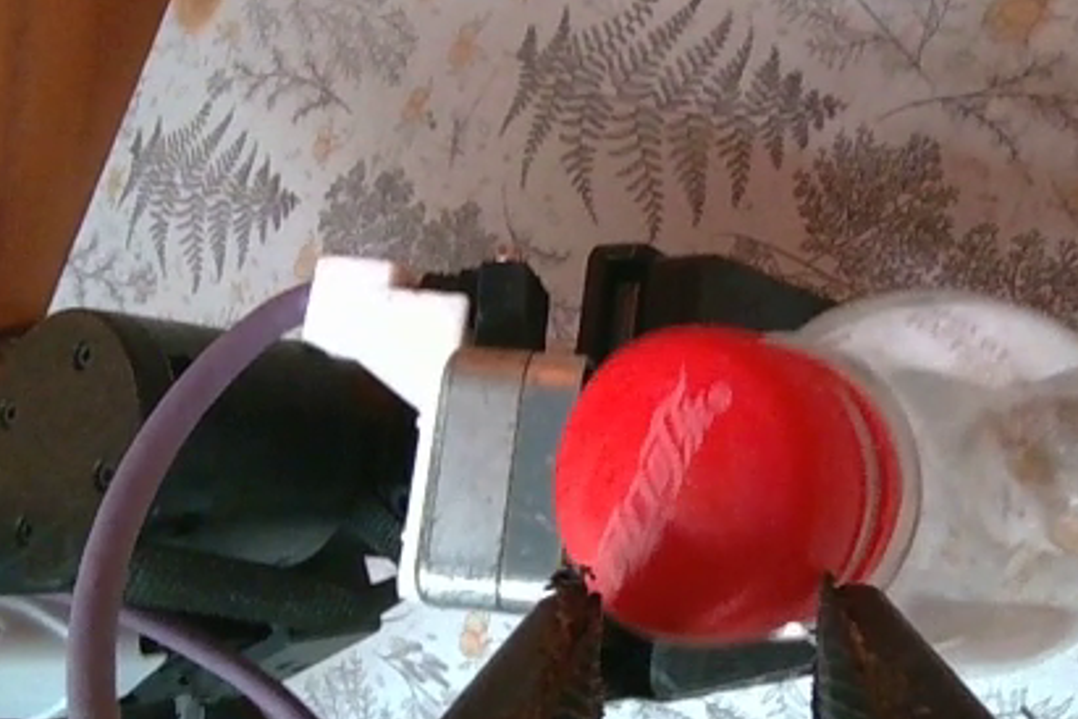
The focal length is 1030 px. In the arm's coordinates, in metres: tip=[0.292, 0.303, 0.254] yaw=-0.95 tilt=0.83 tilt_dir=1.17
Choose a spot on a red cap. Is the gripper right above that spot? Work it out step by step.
Red cap: at (722, 484)
Going straight down, the gripper lands at: (707, 637)
Gap right in the image ≈ 0.003 m
Gap up in the image ≈ 0.014 m
Image right, in the arm's axes = (cos(yaw), sin(yaw)) = (cos(-0.95), sin(-0.95)) = (0.582, -0.813)
Image up, in the arm's axes = (-sin(yaw), cos(yaw)) = (0.813, 0.582)
Move = gap right · image right + gap up · image up = 0.003 · (0.582, -0.813) + 0.014 · (0.813, 0.582) = (0.013, 0.006) m
Goal = tip + move = (0.292, 0.303) + (0.013, 0.006) = (0.305, 0.309) m
Length of the move = √(0.013² + 0.006²) = 0.014 m
Lined up (within 0.02 m)? 0.014 < 0.02, so yes
